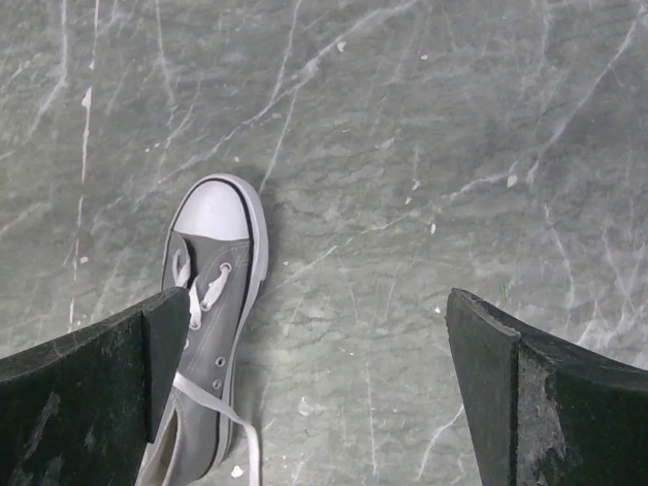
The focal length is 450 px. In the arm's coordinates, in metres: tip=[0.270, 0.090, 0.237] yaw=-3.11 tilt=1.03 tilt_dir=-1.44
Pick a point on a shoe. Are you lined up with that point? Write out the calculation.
Shoe: at (217, 236)
Where the gripper would land if lowered straight down: (375, 309)
Gap right in the picture ≈ -0.122 m
Gap up in the picture ≈ 0.058 m
Picture right, in the arm's axes = (cos(yaw), sin(yaw)) = (cos(-3.11), sin(-3.11)) = (-1.000, -0.032)
Picture up, in the arm's axes = (-sin(yaw), cos(yaw)) = (0.032, -1.000)
Move = gap right · picture right + gap up · picture up = -0.122 · (-1.000, -0.032) + 0.058 · (0.032, -1.000) = (0.124, -0.054) m
Goal = tip + move = (0.270, 0.090) + (0.124, -0.054) = (0.394, 0.036) m
Length of the move = √(0.124² + (-0.054)²) = 0.135 m
Lined up (within 0.02 m)? 0.135 ≥ 0.02, so no
